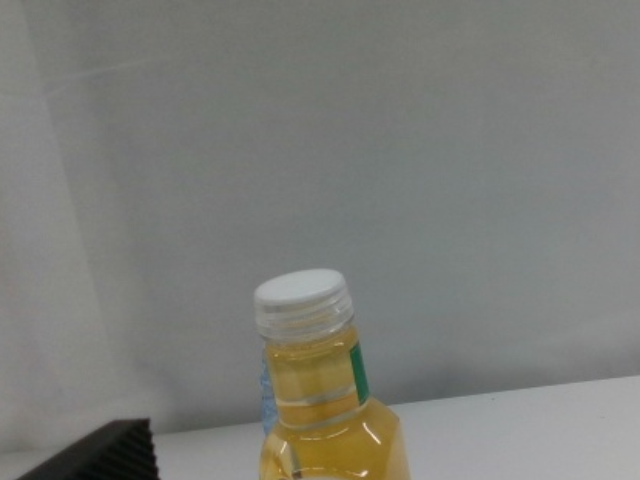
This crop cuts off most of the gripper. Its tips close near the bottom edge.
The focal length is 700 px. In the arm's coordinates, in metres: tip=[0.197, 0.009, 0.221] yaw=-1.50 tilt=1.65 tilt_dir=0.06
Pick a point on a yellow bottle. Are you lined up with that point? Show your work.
Yellow bottle: at (329, 448)
Spot straight below the gripper: below the image
Error right in the image ≈ -0.053 m
Error up in the image ≈ 0.153 m
Image right, in the arm's axes = (cos(yaw), sin(yaw)) = (cos(-1.50), sin(-1.50)) = (0.071, -0.997)
Image up, in the arm's axes = (-sin(yaw), cos(yaw)) = (0.997, 0.071)
Move = error right × image right + error up × image up = -0.053 × (0.071, -0.997) + 0.153 × (0.997, 0.071) = (0.149, 0.064) m
New position = tip + move = (0.197, 0.009) + (0.149, 0.064) = (0.346, 0.073) m
Distance to move = √(0.149² + 0.064²) = 0.162 m
Lined up (within 0.02 m)? 0.162 ≥ 0.02, so no
